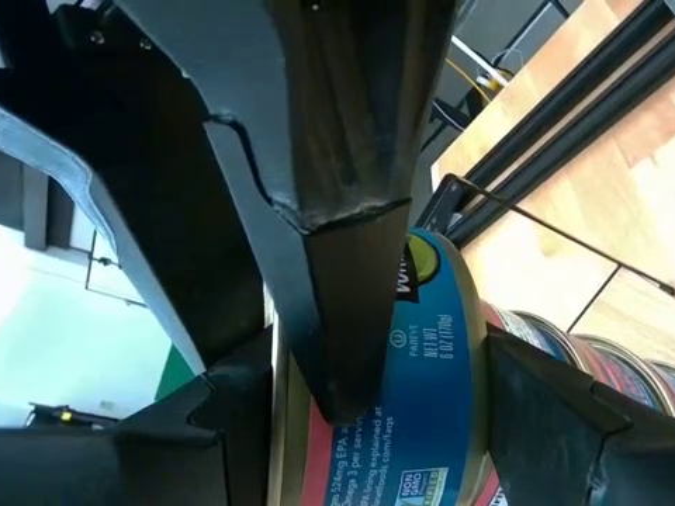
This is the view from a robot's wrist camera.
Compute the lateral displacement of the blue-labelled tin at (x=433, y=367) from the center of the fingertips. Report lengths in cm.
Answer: 0.7 right
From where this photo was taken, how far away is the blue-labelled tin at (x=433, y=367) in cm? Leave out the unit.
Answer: 8.8
